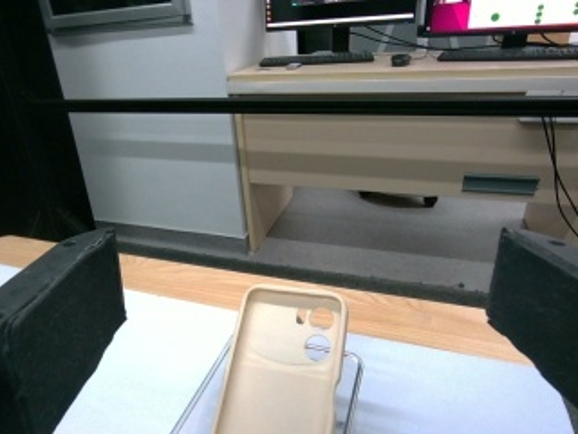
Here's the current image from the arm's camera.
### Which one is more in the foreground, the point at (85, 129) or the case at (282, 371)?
the case at (282, 371)

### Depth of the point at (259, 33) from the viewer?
5.2 ft

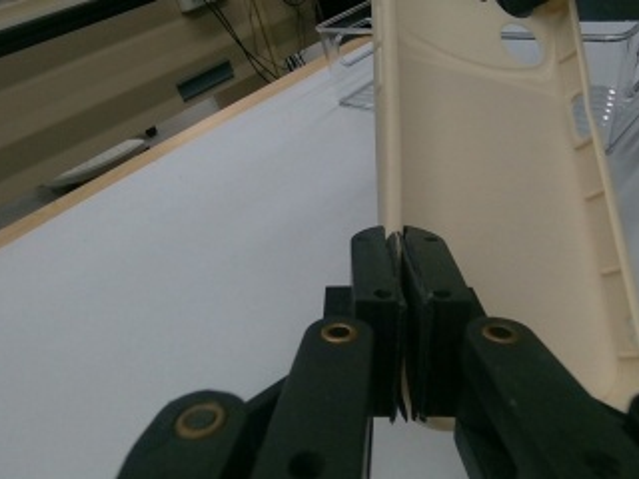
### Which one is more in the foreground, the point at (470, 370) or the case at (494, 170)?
the point at (470, 370)

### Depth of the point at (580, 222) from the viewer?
0.5 ft

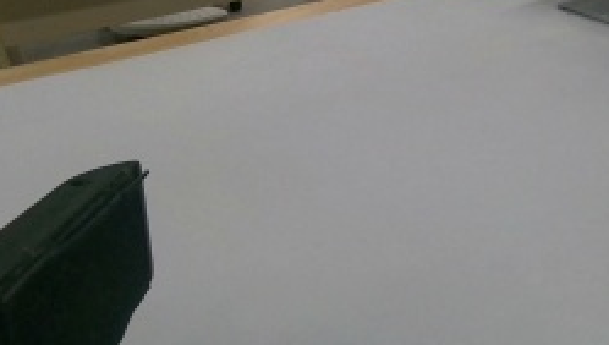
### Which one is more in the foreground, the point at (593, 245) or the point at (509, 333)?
the point at (509, 333)

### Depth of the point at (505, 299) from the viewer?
0.6 ft

